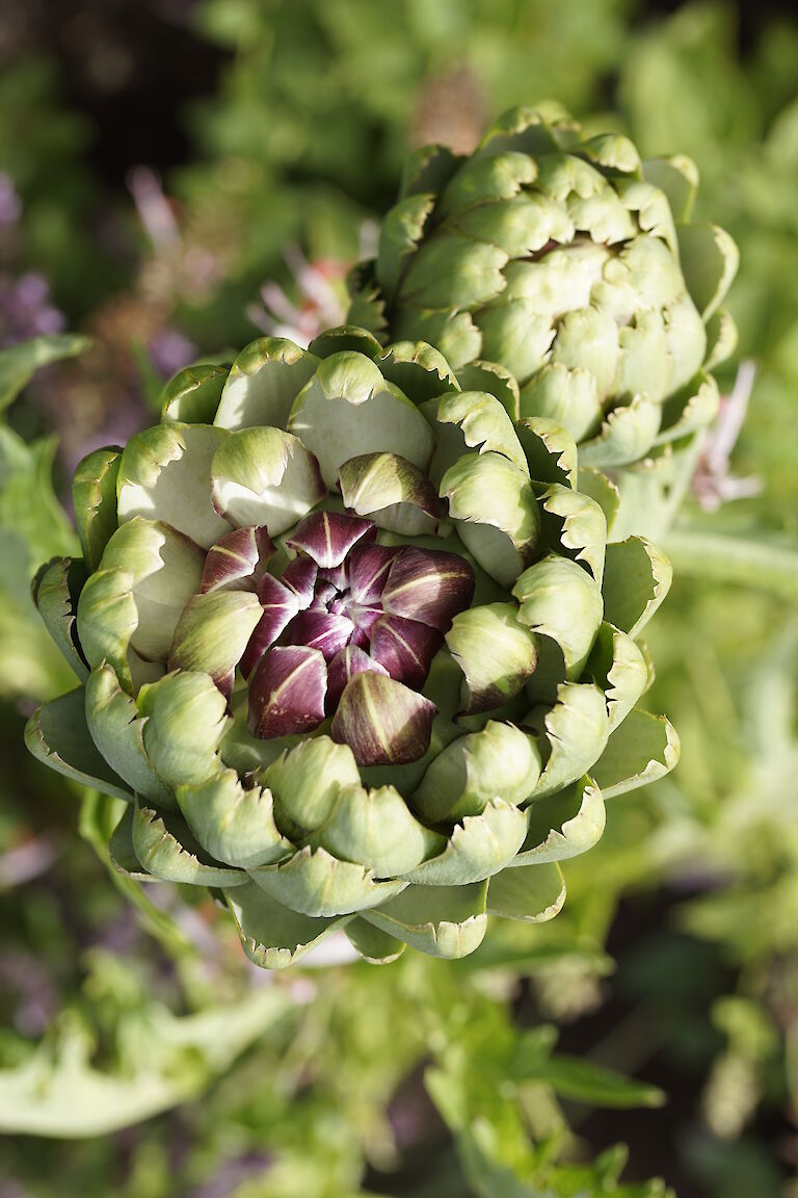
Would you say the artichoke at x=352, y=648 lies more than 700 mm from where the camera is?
Nope
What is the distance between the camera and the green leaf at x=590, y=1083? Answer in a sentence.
As far as I can tell, the green leaf at x=590, y=1083 is 371 mm from the camera.
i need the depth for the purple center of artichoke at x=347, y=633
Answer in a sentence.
The image puts the purple center of artichoke at x=347, y=633 at a depth of 301 mm.
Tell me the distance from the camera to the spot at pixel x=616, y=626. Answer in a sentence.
Seen from the camera, the spot at pixel x=616, y=626 lies at a depth of 296 mm.
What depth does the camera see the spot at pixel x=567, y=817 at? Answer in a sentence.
Seen from the camera, the spot at pixel x=567, y=817 lies at a depth of 285 mm.
